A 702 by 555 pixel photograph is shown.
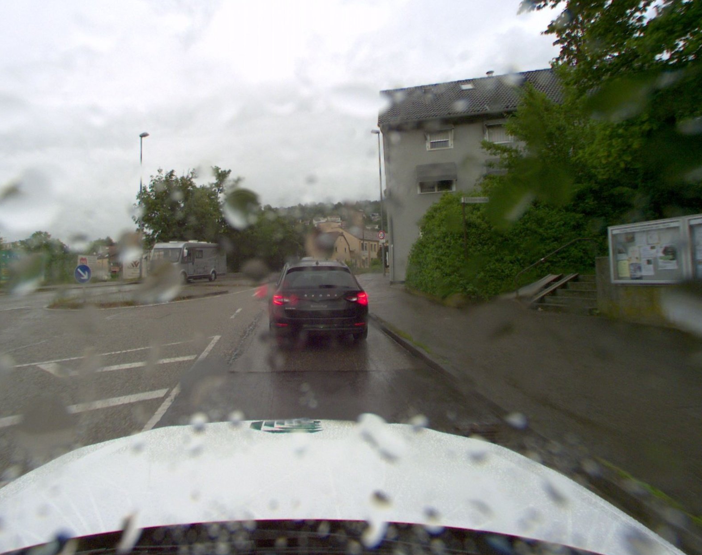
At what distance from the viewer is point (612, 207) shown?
14220 millimetres

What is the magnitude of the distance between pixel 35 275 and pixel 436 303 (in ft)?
74.3

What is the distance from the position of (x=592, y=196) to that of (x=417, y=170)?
728 centimetres

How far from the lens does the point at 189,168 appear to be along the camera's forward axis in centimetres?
3200

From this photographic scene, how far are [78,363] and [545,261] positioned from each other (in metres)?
11.6

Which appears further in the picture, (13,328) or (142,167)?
(142,167)

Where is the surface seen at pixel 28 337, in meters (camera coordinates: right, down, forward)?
(-6.31, 1.17, 7.62)

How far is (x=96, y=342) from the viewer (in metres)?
7.15

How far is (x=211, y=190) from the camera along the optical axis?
130 ft

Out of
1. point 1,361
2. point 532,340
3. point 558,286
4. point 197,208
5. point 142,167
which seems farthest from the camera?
point 197,208

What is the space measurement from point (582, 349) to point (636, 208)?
378cm

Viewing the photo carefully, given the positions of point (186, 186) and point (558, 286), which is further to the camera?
point (186, 186)

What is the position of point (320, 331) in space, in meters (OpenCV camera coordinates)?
(-0.54, 0.82, 6.82)

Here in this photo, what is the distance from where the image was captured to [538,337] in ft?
25.3

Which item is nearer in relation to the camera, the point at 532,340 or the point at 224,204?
the point at 532,340

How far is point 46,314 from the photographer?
10522 millimetres

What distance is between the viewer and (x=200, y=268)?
26.8 m

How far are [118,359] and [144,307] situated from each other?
22.5 ft

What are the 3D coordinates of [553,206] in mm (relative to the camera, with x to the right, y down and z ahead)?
(5665, -2061, 13670)

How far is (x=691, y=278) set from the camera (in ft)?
25.8

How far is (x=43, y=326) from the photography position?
8845 millimetres

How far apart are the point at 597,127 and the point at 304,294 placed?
17.6 ft

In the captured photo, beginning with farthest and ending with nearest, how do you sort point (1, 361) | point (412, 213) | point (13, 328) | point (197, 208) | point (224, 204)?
point (224, 204)
point (197, 208)
point (412, 213)
point (13, 328)
point (1, 361)
